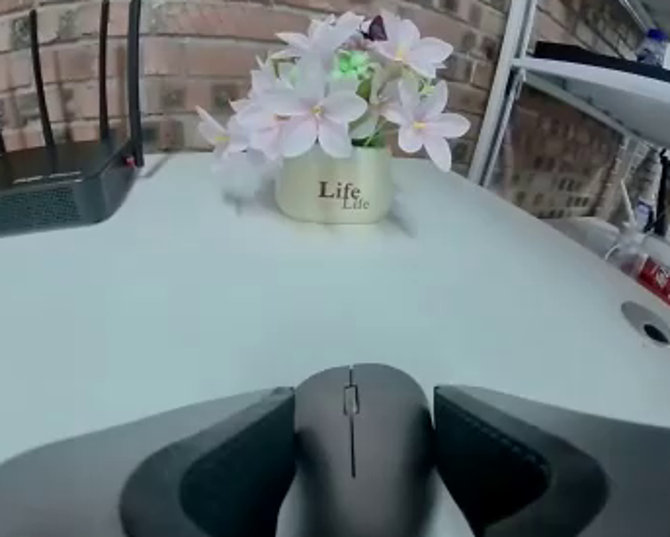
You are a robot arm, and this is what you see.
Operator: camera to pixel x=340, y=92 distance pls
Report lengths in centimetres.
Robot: 17.2
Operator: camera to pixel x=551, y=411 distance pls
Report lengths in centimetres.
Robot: 6.0
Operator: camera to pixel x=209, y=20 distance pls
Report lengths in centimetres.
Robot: 33.4
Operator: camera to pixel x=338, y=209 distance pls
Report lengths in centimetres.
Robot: 27.2
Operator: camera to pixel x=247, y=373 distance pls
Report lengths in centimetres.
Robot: 14.6
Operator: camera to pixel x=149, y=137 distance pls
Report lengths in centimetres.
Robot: 40.5
